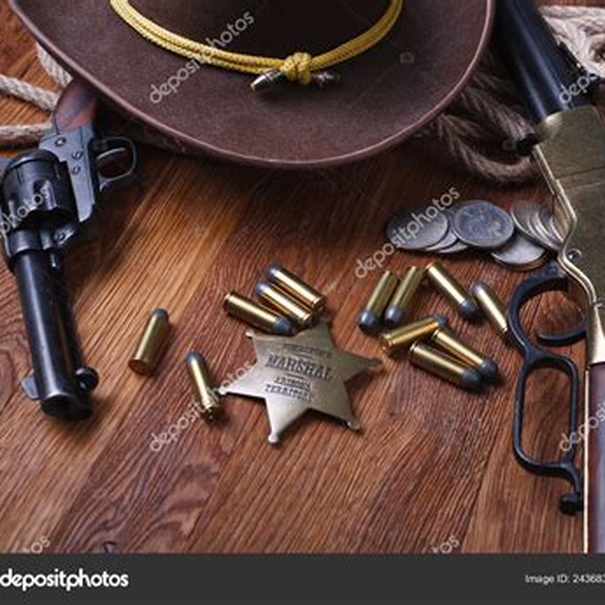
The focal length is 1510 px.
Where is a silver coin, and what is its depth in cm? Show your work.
Location: (483, 225)
Opposite edges: (453, 216), (512, 234)
Apparent size = sqrt((512 - 453)^2 + (234 - 216)^2) = 62 px
True size: about 3.8 cm
Depth = focal length * true size / apparent size = 1510 * 3.8 / 62 = 92.5 cm
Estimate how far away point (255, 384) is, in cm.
85.8
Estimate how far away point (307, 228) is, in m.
0.930
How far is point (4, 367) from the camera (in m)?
0.865
